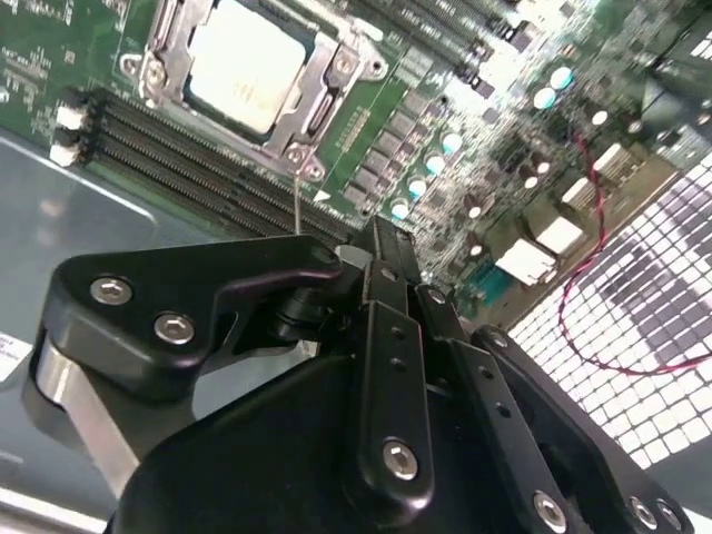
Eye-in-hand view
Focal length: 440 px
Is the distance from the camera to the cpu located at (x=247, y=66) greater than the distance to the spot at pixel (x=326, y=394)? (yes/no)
yes

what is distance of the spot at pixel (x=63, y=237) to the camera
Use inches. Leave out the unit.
8

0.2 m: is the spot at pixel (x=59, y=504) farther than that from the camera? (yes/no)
no

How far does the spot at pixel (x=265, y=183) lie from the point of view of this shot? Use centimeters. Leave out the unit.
22

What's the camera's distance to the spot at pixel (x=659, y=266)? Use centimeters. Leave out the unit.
16

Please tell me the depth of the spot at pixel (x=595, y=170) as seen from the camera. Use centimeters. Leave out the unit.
19

